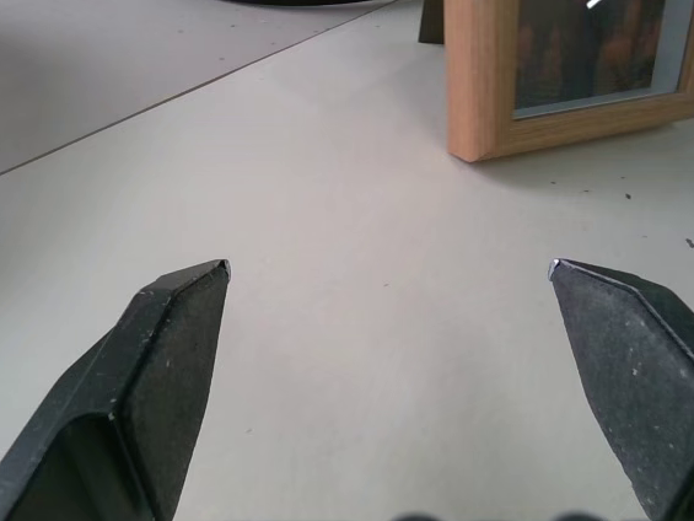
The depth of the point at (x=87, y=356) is 6.9 centimetres.
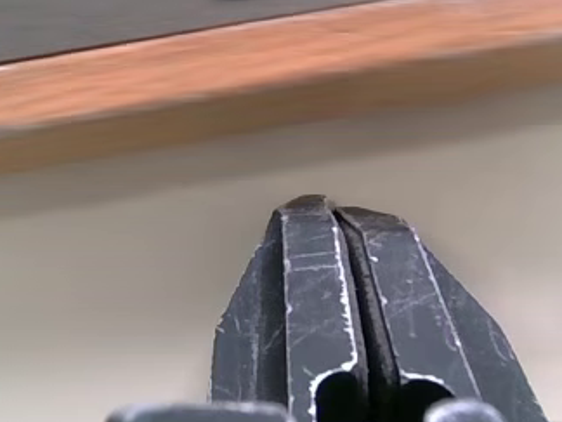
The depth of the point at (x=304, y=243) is 7.9 centimetres.
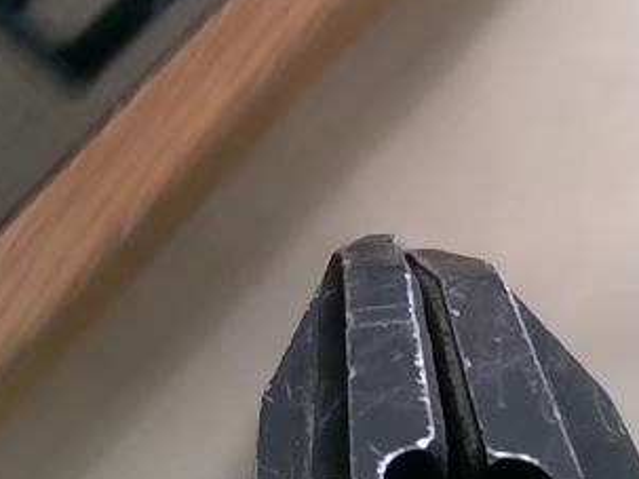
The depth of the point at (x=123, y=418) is 11.2 centimetres.
